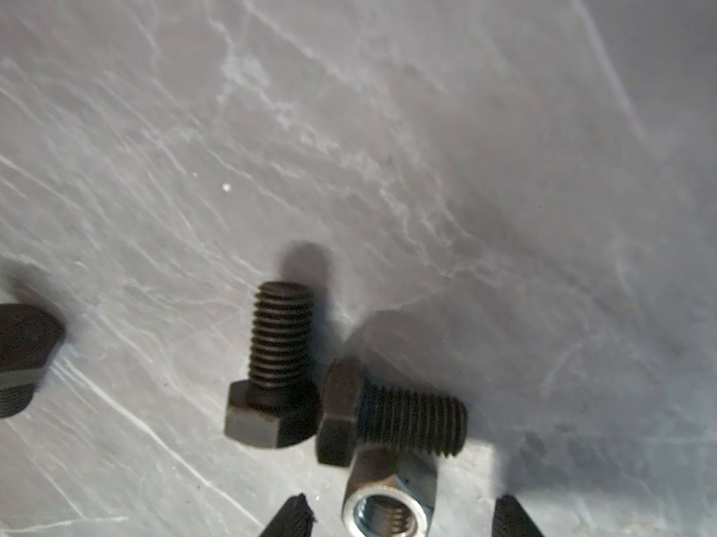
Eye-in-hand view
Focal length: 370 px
In this shot from the gripper camera, is the black screw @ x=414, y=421 misaligned by more than 5 cm from the direction the gripper points?
A. Yes
B. No
B.
Relative to the black screw @ x=414, y=421, where is the silver nut @ x=392, y=485 along the camera's left/right, up/down and forward/back axes?
0.5 cm left; 1.8 cm down; 0.9 cm forward
